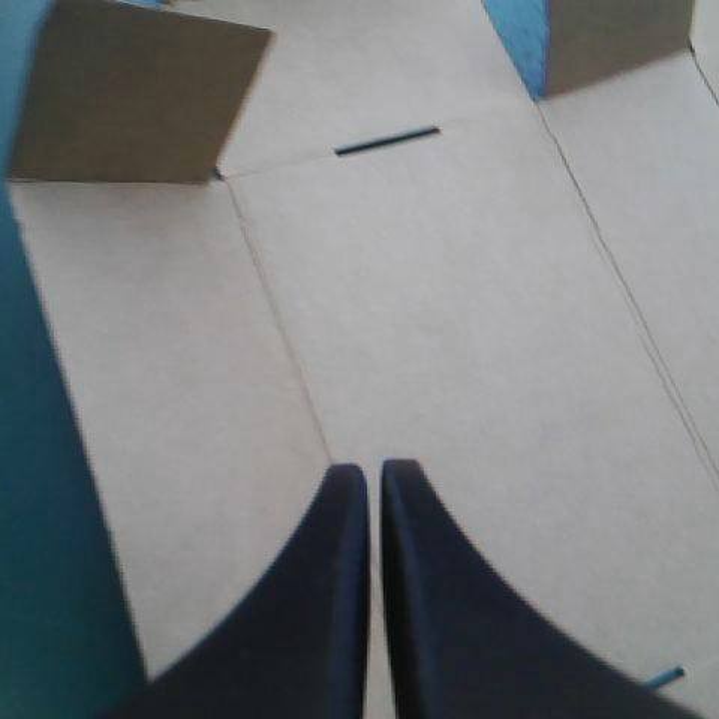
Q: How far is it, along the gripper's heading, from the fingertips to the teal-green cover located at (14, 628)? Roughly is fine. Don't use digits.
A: thirteen centimetres
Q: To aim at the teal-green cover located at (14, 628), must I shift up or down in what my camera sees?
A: down
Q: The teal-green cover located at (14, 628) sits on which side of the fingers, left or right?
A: left
